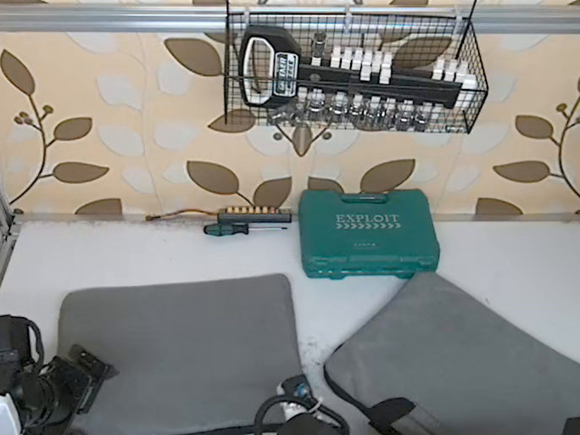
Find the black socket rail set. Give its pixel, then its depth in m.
(275, 66), 0.855 m
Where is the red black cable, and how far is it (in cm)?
(209, 212), 125.1 cm
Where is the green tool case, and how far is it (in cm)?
(389, 236), 114.8 cm
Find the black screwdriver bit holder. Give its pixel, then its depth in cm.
(232, 221), 121.4 cm
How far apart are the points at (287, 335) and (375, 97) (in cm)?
39.6
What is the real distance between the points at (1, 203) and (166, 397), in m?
0.57
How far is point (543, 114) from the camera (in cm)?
109.6
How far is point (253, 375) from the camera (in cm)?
97.7
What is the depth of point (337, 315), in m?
1.08
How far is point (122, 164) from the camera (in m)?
1.18
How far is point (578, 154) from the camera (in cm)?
115.2
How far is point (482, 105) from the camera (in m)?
0.86
